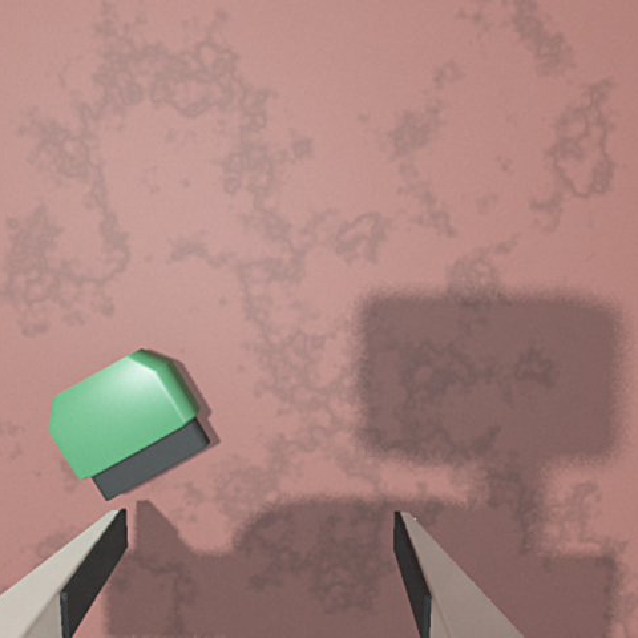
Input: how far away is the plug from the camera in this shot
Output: About 11 centimeters.
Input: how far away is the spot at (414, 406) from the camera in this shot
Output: About 12 centimeters.
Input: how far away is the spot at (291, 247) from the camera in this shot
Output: About 11 centimeters.
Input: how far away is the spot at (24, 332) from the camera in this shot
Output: About 11 centimeters.
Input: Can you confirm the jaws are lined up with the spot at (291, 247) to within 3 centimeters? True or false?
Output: False.
